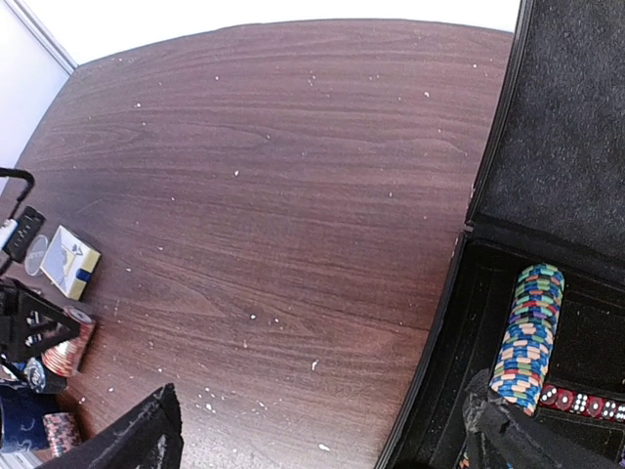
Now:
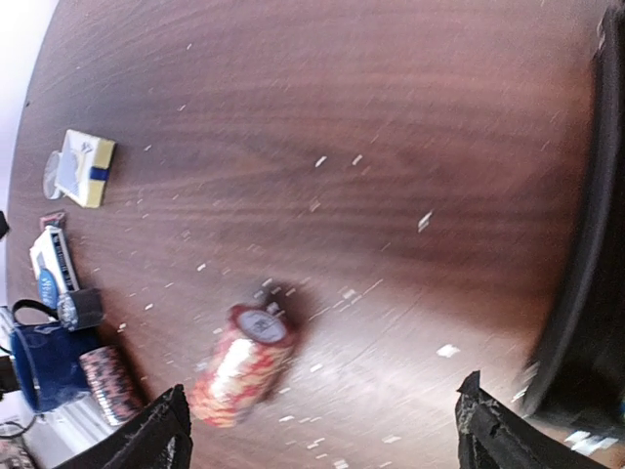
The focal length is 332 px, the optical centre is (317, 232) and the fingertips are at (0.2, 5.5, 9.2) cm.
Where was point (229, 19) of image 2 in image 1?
[207, 187]
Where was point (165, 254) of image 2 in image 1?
[131, 354]
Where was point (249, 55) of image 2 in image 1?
[216, 224]
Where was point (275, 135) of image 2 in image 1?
[226, 292]
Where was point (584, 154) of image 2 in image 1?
[426, 330]
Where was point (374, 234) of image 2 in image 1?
[282, 368]
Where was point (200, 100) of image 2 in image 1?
[176, 247]
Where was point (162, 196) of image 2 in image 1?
[136, 311]
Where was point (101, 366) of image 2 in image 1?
[60, 427]
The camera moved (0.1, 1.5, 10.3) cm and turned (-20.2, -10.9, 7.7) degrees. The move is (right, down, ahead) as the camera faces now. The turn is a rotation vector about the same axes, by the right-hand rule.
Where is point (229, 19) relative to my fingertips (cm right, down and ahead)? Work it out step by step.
In image 1: (207, 187)
Lens distortion: too large to triangulate
Estimated depth ~ 21.6 cm
Right of the camera ~ -6.8 cm
Down from the camera ~ -16.7 cm
From the fingertips = (right, down, depth) - fingertips = (-6.8, -16.7, 21.6) - (0.2, 5.5, 9.2) = (-7.0, -22.2, 12.4) cm
Between the fingers? no
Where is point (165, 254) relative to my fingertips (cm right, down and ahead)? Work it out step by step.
In image 1: (131, 354)
Lens distortion: too large to triangulate
Estimated depth ~ 23.3 cm
Right of the camera ~ -11.5 cm
Down from the camera ~ 1.7 cm
From the fingertips = (right, down, depth) - fingertips = (-11.5, 1.7, 23.3) - (0.2, 5.5, 9.2) = (-11.7, -3.8, 14.1) cm
Between the fingers? no
